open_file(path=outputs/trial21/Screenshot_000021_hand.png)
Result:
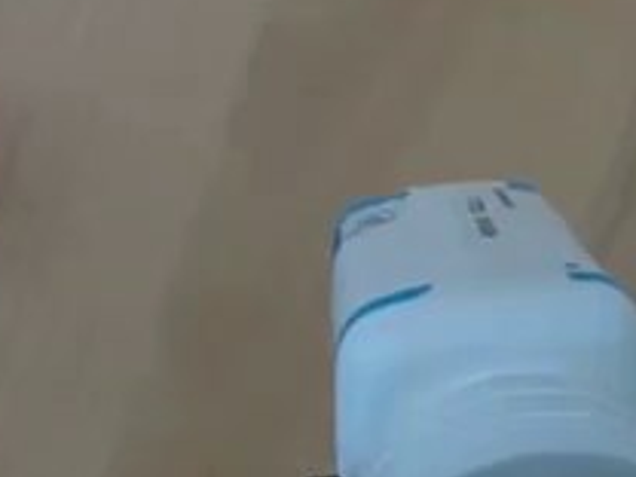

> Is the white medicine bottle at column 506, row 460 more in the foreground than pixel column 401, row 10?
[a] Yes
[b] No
[a]
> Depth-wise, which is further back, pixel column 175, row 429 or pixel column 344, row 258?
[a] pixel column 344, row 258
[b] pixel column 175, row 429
[b]
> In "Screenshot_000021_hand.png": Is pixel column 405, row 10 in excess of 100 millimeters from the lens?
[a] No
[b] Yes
[b]
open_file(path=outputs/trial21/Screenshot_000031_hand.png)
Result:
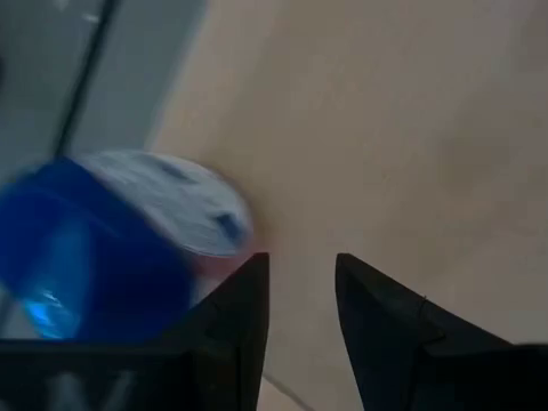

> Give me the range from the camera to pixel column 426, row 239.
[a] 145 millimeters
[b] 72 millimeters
[a]
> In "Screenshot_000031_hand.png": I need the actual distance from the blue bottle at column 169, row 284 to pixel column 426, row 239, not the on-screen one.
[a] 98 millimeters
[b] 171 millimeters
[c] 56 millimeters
[a]
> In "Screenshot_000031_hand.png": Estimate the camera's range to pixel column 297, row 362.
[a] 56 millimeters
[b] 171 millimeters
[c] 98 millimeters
[b]
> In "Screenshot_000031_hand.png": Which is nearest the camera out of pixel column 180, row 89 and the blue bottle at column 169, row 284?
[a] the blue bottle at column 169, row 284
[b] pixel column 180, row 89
[a]
